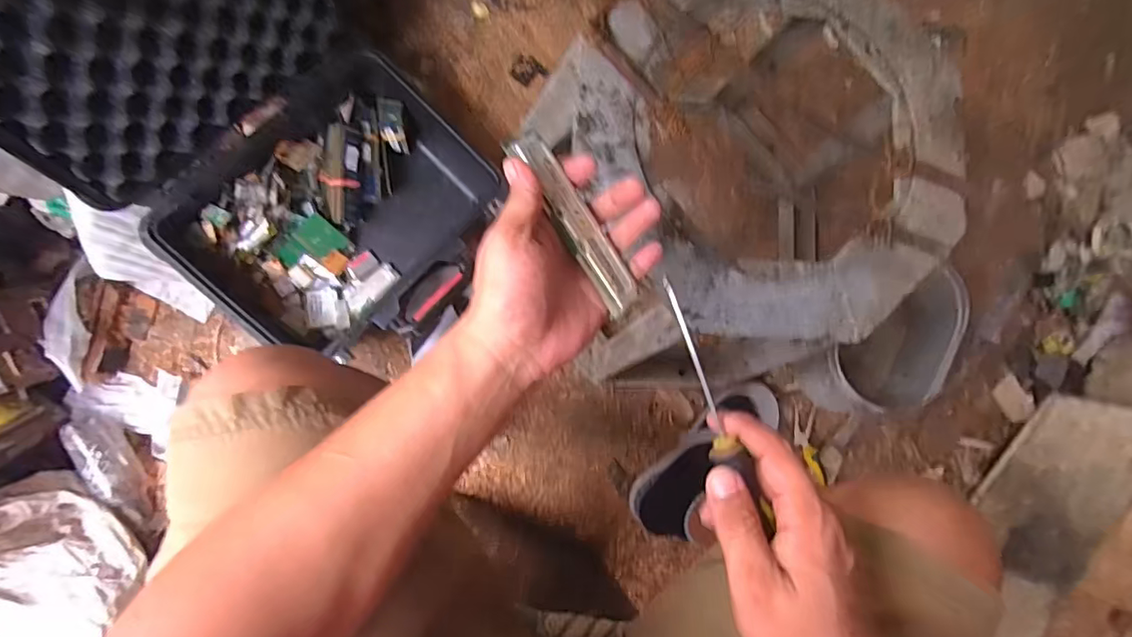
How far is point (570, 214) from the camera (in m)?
0.333
